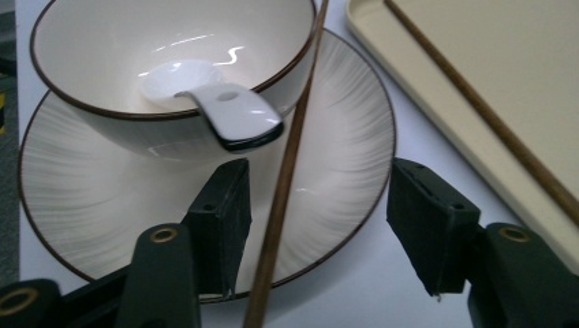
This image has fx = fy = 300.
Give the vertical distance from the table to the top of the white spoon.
It reaches 0.089 m.

